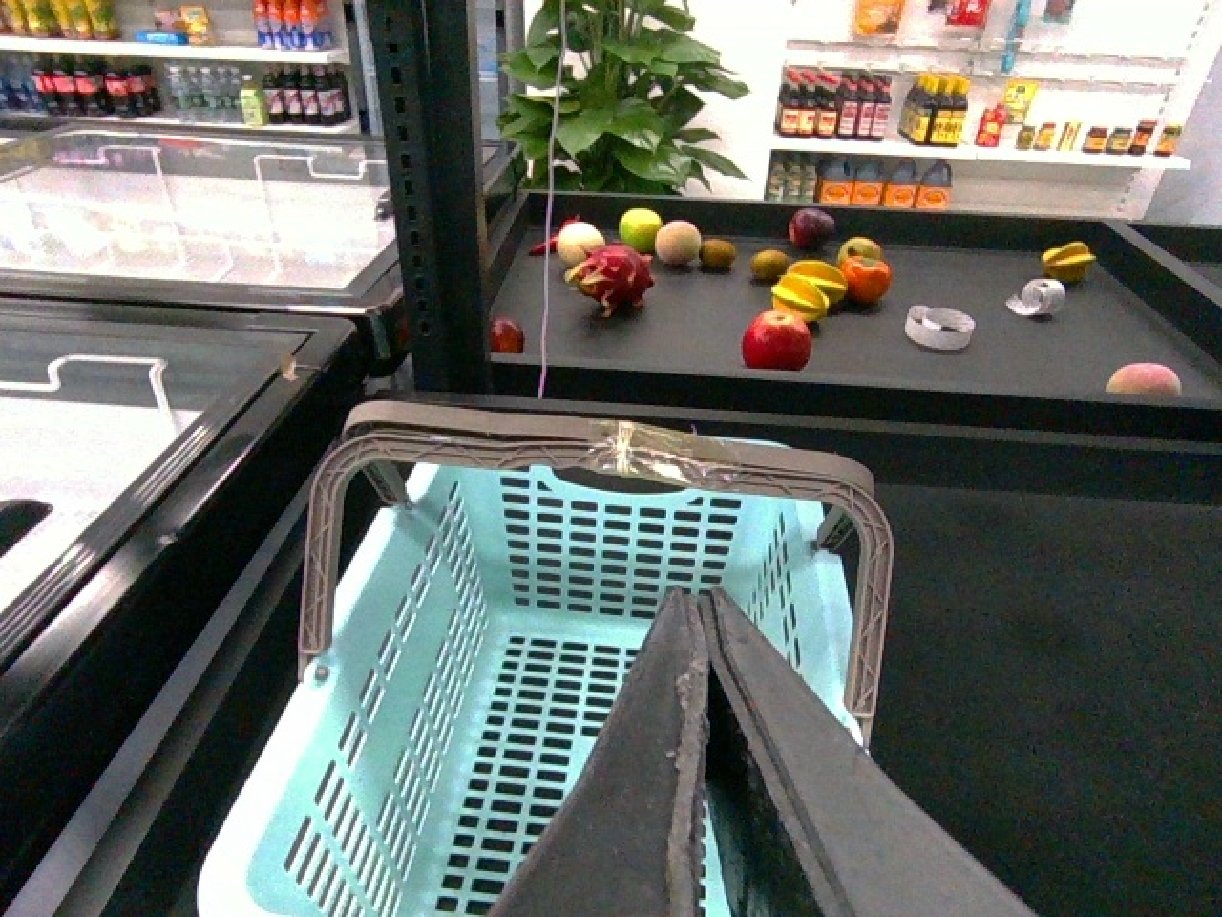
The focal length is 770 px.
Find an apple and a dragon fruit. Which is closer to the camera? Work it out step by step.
Apple: pixel (778, 342), depth: about 107.7 cm
Dragon fruit: pixel (617, 277), depth: about 121.3 cm
Comparison: 107.7 < 121.3
Closer: apple
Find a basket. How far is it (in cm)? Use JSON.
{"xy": [489, 612], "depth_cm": 65.8}
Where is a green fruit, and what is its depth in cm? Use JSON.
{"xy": [718, 253], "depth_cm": 144.9}
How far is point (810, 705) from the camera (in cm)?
7.4
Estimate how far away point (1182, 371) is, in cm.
117.2
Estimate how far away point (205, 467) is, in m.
0.614
